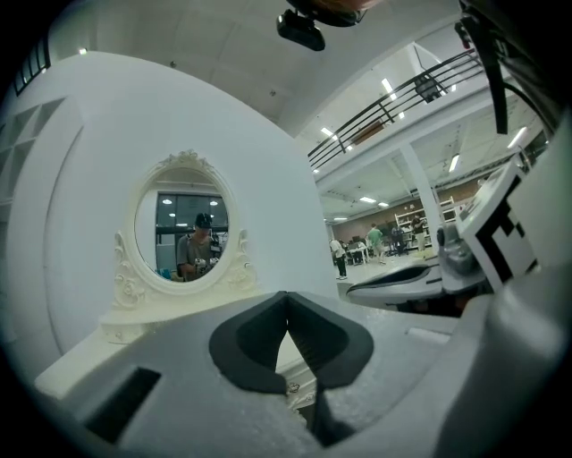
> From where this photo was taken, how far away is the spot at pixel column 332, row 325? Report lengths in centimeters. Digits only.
6.1
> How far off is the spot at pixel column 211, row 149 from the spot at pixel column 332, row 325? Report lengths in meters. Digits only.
0.928
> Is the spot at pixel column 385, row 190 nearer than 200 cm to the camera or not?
no
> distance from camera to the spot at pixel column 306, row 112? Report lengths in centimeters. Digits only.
351.8
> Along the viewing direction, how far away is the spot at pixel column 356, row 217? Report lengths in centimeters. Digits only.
540.0
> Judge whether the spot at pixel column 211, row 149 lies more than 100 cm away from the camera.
no
